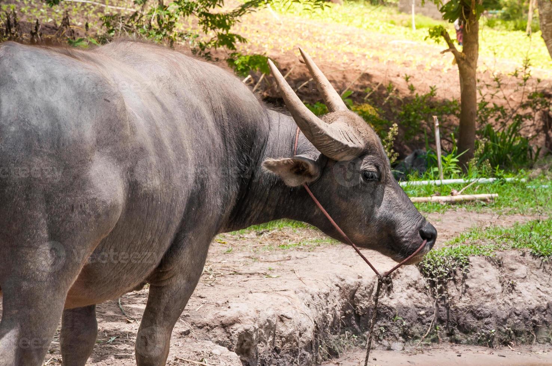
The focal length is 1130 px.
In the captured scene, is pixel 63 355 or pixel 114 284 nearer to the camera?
pixel 114 284

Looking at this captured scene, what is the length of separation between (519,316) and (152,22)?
6.38m

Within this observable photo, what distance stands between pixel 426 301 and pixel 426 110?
976 cm

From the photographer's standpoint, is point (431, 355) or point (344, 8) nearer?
point (431, 355)

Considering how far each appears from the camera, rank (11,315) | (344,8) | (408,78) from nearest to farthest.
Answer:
(11,315), (408,78), (344,8)

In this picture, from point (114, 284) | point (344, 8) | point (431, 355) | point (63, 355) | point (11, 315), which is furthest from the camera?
point (344, 8)

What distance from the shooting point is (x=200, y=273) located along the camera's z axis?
19.5 ft

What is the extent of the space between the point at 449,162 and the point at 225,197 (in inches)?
453

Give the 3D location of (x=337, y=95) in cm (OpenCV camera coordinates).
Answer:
(40, -57, 738)

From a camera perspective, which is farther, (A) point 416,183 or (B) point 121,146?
(A) point 416,183

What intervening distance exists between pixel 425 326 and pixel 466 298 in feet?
1.59

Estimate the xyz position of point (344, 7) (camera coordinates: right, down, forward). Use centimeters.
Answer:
(237, -609, 3925)

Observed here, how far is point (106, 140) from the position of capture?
4.29 m

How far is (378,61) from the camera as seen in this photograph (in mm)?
25812

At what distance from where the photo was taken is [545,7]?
17031mm

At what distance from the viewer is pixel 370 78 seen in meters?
22.9

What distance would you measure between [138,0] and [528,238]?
5.63m

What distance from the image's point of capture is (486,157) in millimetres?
19344

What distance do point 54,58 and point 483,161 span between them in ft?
49.9

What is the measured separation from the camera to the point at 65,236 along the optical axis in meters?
4.00

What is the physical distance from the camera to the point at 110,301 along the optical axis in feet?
30.2

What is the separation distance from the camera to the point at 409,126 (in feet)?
66.8

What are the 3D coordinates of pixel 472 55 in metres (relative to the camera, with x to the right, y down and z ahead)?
(3.17, -2.05, 18.19)
